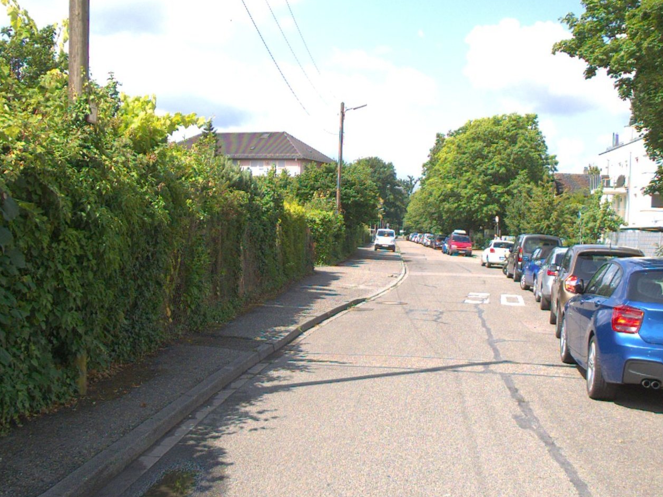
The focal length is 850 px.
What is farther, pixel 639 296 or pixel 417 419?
pixel 639 296

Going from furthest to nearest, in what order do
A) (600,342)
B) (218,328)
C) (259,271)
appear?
(259,271)
(218,328)
(600,342)

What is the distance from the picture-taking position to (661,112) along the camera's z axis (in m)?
28.3

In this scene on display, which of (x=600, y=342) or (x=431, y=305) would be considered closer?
(x=600, y=342)

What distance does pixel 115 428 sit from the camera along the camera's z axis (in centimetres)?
634

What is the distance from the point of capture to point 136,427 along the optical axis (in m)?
6.51

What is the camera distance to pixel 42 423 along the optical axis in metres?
6.25

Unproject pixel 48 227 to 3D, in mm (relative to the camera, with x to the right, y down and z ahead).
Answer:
(-2081, -147, 6168)

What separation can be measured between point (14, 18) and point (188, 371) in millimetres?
3874

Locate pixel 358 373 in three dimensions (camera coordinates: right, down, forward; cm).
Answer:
(31, 137, 987)

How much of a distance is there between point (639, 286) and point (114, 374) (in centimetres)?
563

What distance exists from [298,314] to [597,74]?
19334 mm

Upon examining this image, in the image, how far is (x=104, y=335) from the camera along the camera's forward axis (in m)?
7.45

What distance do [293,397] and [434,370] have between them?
97.9 inches

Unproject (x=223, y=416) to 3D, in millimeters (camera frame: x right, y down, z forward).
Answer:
(-934, 1377, 7301)

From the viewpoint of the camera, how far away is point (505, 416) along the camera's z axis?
7.63 m

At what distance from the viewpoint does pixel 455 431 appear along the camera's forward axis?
7.03m

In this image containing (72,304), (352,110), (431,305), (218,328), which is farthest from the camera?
(352,110)

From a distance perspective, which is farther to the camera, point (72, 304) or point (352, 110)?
point (352, 110)

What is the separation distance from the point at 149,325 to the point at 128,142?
2.15 m

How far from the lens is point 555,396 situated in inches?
348

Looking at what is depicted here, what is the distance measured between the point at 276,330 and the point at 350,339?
116 centimetres

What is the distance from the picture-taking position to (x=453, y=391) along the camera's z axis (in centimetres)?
879
